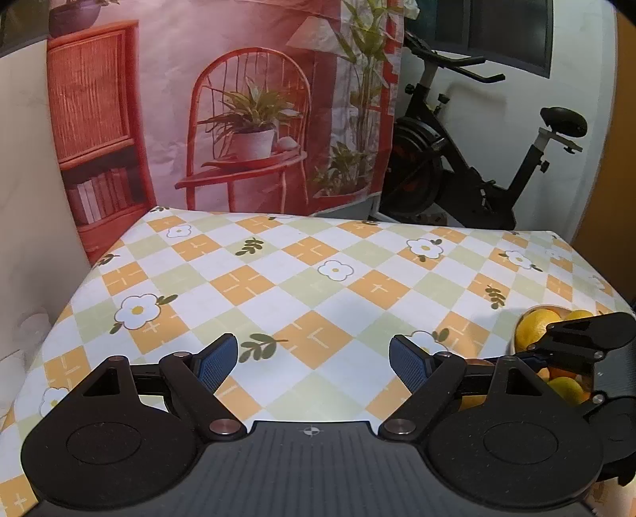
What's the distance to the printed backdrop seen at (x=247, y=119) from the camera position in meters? 0.737
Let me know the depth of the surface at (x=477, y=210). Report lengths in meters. 1.164
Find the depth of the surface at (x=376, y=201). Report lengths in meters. 1.384
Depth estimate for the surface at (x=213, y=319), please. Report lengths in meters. 0.287
